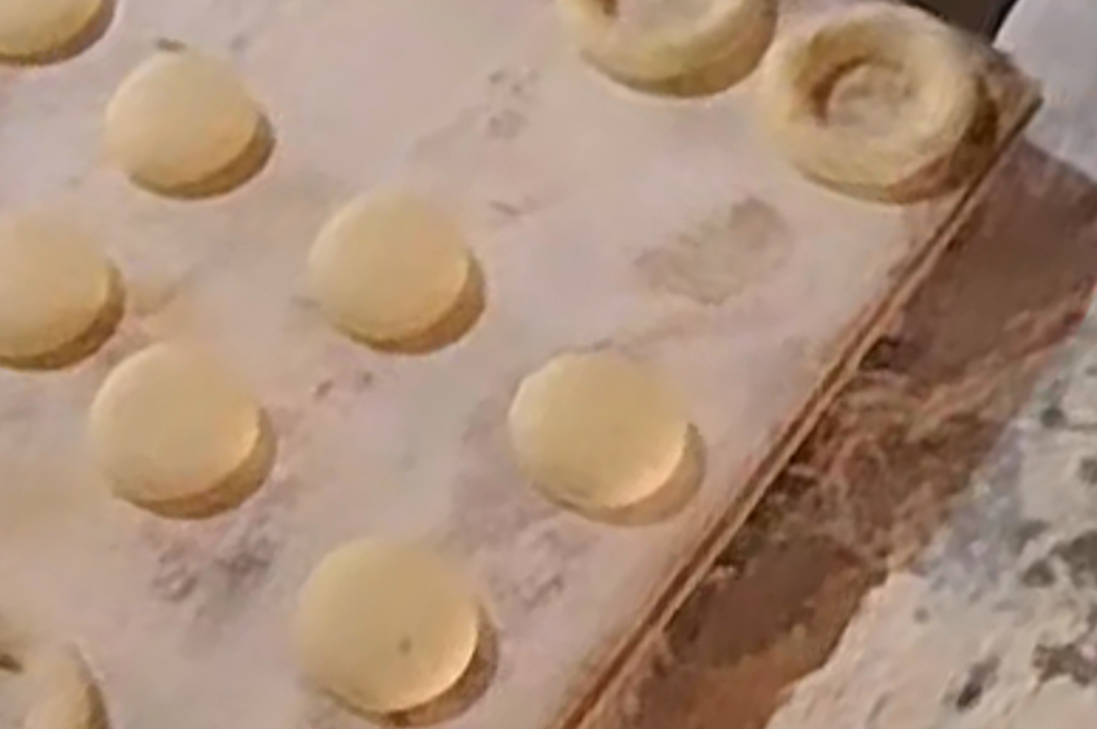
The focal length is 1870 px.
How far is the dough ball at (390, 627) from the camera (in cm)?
62.1
